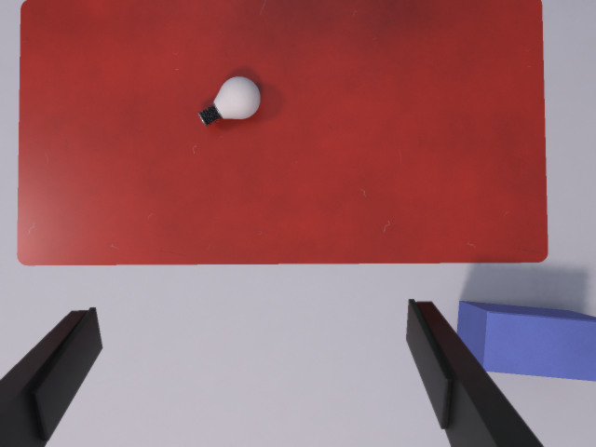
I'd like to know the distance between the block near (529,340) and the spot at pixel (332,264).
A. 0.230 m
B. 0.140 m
B

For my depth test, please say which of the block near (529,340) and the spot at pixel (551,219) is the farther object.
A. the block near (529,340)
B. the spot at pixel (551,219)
B

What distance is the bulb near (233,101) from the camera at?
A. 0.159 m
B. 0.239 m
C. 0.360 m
C

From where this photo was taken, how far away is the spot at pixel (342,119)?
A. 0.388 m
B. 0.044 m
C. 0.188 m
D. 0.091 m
A

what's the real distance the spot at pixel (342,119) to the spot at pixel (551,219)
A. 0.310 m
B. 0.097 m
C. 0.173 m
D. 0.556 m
C

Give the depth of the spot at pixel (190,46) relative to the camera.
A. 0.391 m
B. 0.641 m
A

